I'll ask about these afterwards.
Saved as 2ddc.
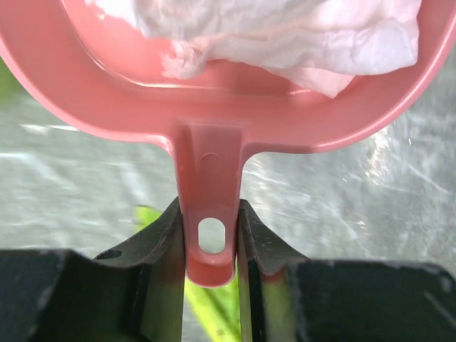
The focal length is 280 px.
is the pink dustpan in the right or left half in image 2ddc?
left
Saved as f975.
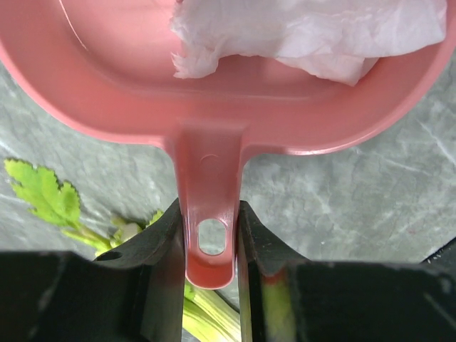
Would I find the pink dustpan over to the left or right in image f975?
left
